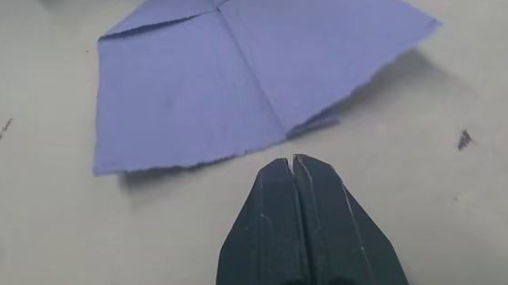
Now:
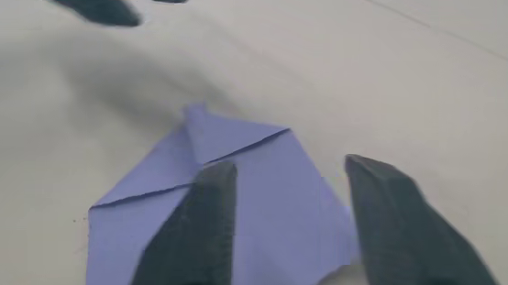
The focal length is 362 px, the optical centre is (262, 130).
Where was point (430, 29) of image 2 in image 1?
out of view
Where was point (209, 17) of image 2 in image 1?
out of view
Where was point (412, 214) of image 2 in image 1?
on the gripper
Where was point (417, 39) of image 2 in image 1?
out of view
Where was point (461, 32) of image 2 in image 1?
out of view
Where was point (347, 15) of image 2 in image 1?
out of view
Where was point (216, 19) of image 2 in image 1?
out of view
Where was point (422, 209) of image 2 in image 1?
on the gripper
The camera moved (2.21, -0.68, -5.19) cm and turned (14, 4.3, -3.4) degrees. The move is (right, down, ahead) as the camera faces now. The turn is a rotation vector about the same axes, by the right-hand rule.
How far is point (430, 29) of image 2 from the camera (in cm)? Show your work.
In image 1: out of view, so can't triangulate
Depth by eye ≈ 28.2 cm
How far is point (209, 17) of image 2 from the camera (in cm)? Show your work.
In image 1: out of view, so can't triangulate
Depth by eye ≈ 31.8 cm
